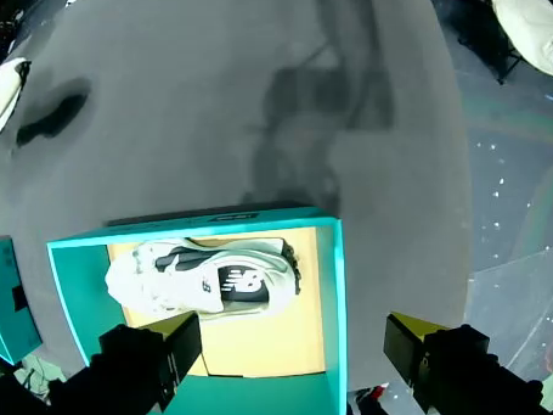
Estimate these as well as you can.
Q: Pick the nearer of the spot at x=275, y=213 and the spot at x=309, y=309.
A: the spot at x=275, y=213
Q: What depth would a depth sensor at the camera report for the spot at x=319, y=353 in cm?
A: 37.7 centimeters
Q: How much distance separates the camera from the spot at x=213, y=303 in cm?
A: 28.4 centimeters
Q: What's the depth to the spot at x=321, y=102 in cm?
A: 35.7 centimeters
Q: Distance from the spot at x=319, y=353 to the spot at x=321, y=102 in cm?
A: 40.0 centimeters
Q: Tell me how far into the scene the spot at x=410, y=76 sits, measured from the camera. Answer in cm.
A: 34.8 centimeters
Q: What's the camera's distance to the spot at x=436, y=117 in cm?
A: 35.1 centimeters
